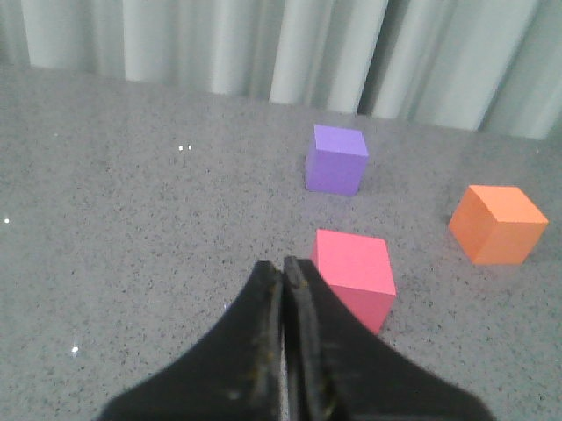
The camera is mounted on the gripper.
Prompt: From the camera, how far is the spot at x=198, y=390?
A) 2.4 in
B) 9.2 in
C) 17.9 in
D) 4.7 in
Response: A

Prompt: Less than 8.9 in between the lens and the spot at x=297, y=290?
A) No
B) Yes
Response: B

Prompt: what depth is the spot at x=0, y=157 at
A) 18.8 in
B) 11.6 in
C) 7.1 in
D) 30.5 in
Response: A

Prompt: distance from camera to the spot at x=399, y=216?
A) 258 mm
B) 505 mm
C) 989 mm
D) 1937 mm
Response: B

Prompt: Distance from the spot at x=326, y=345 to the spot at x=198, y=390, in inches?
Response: 1.0 in

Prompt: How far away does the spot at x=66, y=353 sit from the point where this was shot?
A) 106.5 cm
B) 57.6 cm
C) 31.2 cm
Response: C

